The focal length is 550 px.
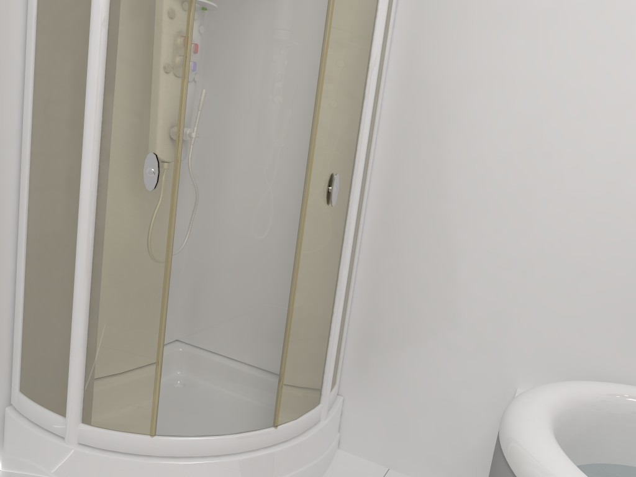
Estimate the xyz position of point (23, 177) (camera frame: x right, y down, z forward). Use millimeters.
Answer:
(-932, -192, 1745)

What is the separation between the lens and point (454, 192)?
6.67 feet

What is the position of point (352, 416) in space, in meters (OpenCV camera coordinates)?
(0.14, 0.74, 2.30)

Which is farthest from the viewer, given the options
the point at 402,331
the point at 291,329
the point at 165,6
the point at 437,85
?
the point at 402,331

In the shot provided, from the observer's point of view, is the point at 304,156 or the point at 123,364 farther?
the point at 304,156

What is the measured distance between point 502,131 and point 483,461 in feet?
4.03

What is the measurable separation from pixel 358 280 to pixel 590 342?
0.86m

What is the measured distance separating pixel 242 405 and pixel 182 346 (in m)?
0.44

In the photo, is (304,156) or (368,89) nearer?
(368,89)

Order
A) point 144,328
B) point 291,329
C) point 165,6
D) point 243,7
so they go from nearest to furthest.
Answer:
point 165,6
point 144,328
point 291,329
point 243,7

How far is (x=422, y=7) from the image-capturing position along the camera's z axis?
79.4 inches

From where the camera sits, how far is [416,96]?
6.76 ft

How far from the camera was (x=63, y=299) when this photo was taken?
1693mm

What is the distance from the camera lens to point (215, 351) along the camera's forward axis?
2.57 m

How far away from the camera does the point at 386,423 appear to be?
2240 mm

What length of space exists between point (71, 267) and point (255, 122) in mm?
1022

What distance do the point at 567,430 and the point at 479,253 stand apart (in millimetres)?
676

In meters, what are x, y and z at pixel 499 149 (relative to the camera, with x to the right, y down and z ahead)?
(0.64, -0.32, 1.95)

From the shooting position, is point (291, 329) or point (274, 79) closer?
point (291, 329)

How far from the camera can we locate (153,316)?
5.39ft

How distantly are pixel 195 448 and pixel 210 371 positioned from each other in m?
0.80

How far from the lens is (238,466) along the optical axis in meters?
1.78

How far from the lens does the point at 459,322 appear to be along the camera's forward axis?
207cm
